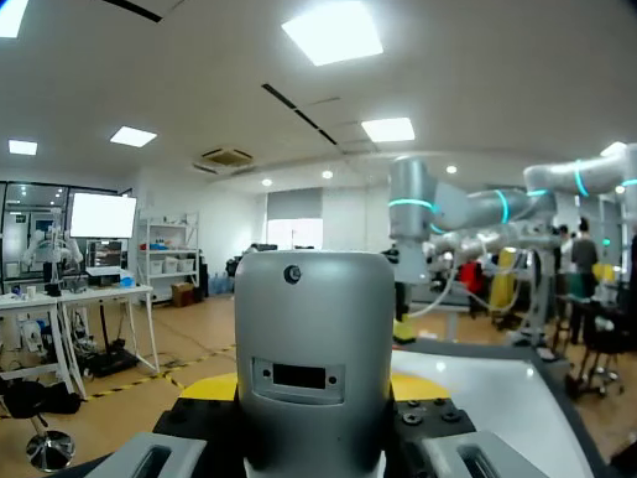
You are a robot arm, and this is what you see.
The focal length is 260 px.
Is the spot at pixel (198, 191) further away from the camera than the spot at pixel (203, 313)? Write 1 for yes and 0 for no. 1
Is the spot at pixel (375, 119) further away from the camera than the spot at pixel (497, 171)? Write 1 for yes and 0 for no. 0
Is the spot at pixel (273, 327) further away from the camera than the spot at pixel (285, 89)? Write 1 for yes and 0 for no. 0
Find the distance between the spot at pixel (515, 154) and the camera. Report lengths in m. 3.1 meters.
